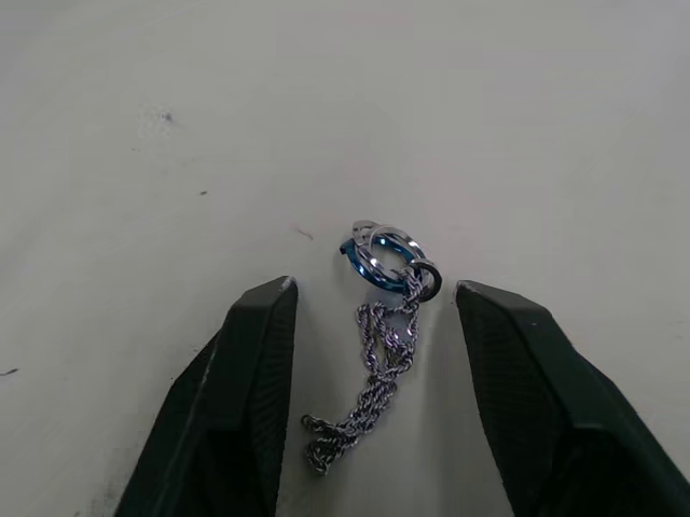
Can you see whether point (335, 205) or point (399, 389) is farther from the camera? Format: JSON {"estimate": "point (335, 205)"}
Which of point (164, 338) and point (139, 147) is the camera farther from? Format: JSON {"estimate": "point (139, 147)"}
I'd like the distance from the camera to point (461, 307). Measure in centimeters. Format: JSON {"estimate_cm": 9.8}
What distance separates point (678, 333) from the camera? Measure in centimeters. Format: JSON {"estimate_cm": 10.3}
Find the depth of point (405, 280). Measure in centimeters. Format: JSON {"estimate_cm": 9.8}
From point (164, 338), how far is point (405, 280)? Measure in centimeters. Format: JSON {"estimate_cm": 5.5}
